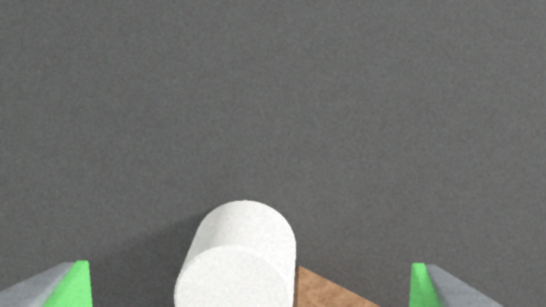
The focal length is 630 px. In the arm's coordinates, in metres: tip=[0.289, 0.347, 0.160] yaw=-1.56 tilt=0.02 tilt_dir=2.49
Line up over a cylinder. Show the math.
Cylinder: at (239, 259)
Where the gripper would land: (271, 185)
Error right in the image ~ -0.005 m
Error up in the image ~ -0.008 m
Image right, in the arm's axes = (cos(yaw), sin(yaw)) = (cos(-1.56), sin(-1.56)) = (0.011, -1.000)
Image up, in the arm's axes = (-sin(yaw), cos(yaw)) = (1.000, 0.011)
Move = error right * image right + error up * image up = -0.005 * (0.011, -1.000) + (-0.008) * (1.000, 0.011) = (-0.008, 0.005) m
Goal = tip + move = (0.289, 0.347) + (-0.008, 0.005) = (0.281, 0.352) m
Length of the move = sqrt((-0.008)**2 + 0.005**2) = 0.009 m
Lined up before moving (within 0.02 m)? 0.009 < 0.02, so yes
